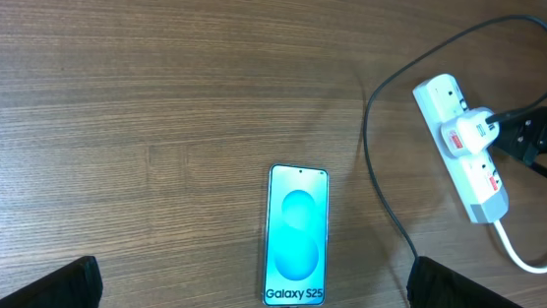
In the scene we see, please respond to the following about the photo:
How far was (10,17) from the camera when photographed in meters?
0.281

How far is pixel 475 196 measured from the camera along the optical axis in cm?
42.5

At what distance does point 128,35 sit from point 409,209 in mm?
385

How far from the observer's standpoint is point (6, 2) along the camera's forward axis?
0.282 meters

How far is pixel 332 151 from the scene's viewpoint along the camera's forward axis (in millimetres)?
384

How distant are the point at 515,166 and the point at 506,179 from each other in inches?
1.21

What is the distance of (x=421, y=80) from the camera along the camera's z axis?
0.456m

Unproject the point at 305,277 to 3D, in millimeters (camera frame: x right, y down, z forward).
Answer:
(33, 130, 335)

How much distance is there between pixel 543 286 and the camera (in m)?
0.480

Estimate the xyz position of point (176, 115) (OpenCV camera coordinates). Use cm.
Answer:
(-9.9, -3.9, 32.2)

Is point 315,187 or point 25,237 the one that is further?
point 315,187

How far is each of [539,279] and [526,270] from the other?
4.8cm

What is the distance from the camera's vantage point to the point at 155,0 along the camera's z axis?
33.4 centimetres

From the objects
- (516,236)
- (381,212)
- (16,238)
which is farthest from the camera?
(516,236)

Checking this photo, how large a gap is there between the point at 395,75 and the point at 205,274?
348 millimetres

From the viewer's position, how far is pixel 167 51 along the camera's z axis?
33.0cm

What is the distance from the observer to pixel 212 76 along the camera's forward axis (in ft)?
1.127

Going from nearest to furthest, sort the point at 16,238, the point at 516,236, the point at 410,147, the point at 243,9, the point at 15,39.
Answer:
the point at 16,238 < the point at 15,39 < the point at 243,9 < the point at 410,147 < the point at 516,236

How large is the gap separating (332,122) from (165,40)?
8.22 inches

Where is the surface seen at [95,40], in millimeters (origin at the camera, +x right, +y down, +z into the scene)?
(-174, -111, 305)

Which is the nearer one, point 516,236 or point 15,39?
point 15,39

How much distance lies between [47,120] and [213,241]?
19.1 centimetres

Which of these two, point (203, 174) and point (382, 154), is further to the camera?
point (382, 154)
